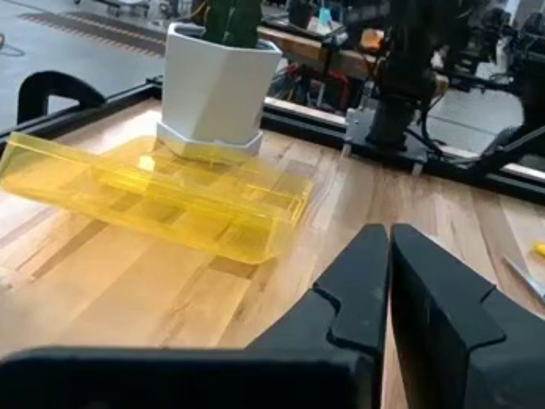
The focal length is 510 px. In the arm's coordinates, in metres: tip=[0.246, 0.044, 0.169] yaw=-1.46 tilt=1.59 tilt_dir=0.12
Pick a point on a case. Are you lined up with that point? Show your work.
Case: at (158, 193)
Where the gripper would land, going straight down: below the picture
Offset right in the picture ≈ -0.142 m
Offset up in the picture ≈ 0.295 m
Picture right, in the arm's axes = (cos(yaw), sin(yaw)) = (cos(-1.46), sin(-1.46)) = (0.111, -0.994)
Picture up, in the arm's axes = (-sin(yaw), cos(yaw)) = (0.994, 0.111)
Move = offset right * picture right + offset up * picture up = -0.142 * (0.111, -0.994) + 0.295 * (0.994, 0.111) = (0.277, 0.174) m
Target = tip + move = (0.246, 0.044) + (0.277, 0.174) = (0.523, 0.218) m
Length of the move = sqrt(0.277^2 + 0.174^2) = 0.327 m
Lined up (within 0.02 m)? 0.327 >= 0.02, so no
